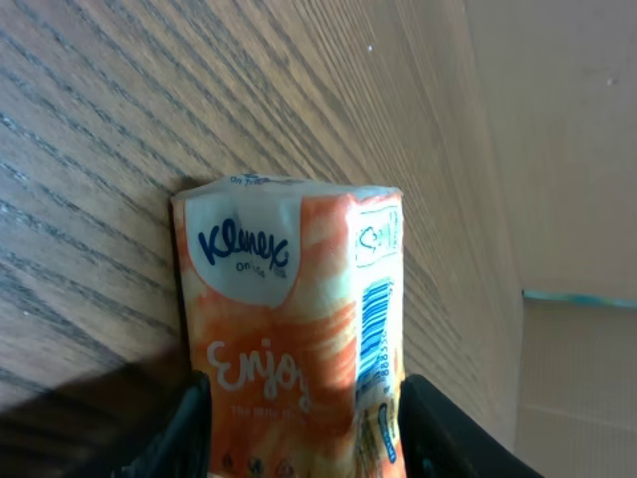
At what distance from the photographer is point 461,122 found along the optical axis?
0.360m

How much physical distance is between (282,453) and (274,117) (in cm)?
9.9

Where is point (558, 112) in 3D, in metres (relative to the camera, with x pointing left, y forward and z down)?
(-0.250, 0.452, -0.133)

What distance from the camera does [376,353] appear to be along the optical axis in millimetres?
90

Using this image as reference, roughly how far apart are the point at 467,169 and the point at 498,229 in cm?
17.5

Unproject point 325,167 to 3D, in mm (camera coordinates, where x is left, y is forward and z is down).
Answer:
(-3, 169, -28)

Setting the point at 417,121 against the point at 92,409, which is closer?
the point at 92,409

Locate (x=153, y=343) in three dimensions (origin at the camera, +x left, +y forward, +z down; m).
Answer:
(0.039, 0.101, 0.025)

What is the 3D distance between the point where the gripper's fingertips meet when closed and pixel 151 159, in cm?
6.5

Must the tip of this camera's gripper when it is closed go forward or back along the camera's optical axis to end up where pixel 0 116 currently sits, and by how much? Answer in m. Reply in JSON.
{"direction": "back", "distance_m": 0.022}

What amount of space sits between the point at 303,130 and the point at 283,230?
8.0 cm

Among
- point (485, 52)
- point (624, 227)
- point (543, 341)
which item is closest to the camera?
point (485, 52)

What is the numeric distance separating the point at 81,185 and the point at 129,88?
2.5 centimetres

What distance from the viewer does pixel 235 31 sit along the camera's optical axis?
0.124 meters

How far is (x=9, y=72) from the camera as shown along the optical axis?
7.4 cm

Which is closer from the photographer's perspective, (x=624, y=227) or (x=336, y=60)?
(x=336, y=60)

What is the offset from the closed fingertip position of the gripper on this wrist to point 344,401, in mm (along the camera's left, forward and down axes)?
(-7, -10, -3)

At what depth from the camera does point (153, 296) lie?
0.331 feet

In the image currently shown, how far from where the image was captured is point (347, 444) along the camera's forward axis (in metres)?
0.085

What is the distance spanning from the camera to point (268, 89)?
0.451 feet

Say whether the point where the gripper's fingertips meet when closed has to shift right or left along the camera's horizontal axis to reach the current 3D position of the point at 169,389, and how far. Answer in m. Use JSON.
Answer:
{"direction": "left", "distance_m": 0.035}

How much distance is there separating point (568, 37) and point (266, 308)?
1.385 ft

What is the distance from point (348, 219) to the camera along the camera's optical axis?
82 mm

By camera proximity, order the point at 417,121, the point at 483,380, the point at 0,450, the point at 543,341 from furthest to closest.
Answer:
the point at 543,341 > the point at 483,380 > the point at 417,121 > the point at 0,450

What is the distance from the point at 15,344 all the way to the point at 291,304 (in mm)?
51

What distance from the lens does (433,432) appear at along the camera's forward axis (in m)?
0.071
